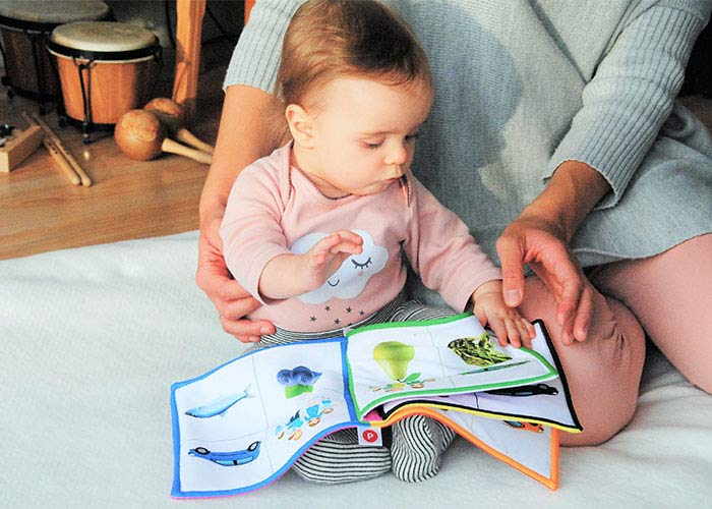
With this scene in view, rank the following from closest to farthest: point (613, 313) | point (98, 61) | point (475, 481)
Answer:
point (475, 481) < point (613, 313) < point (98, 61)

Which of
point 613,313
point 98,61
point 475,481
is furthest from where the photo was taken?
point 98,61

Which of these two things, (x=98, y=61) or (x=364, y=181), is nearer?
(x=364, y=181)

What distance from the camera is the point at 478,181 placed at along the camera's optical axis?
51.2 inches

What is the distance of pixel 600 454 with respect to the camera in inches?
41.3

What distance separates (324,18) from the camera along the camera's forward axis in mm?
1049

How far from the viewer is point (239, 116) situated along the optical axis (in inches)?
51.8

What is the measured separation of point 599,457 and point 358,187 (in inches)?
16.2

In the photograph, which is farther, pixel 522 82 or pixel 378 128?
pixel 522 82

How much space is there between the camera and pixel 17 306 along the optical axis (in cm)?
129

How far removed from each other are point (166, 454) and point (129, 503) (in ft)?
0.31

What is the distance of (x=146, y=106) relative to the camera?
246 cm

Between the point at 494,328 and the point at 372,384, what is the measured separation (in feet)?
0.59

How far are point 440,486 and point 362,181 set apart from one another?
1.16 feet

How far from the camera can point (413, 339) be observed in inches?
42.3

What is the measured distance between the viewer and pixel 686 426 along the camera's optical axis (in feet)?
3.59

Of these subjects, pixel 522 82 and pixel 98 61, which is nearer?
pixel 522 82

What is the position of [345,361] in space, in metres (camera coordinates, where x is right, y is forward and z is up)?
(-0.01, 1.07, -0.12)

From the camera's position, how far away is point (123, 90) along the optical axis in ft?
8.13

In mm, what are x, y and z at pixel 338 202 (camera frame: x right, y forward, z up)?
(-22, 1121, 63)

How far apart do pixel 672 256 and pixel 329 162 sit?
46 cm

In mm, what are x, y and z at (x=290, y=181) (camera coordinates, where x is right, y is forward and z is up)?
(-79, 1117, 88)

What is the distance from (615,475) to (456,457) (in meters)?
0.17
